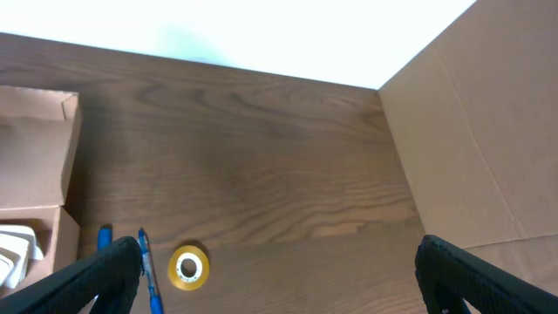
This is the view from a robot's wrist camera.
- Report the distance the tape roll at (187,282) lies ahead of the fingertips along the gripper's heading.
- About 7.8 in
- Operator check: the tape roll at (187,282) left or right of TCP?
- Left
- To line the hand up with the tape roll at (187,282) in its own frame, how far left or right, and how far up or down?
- 4.7 in to the left / 9.4 in down
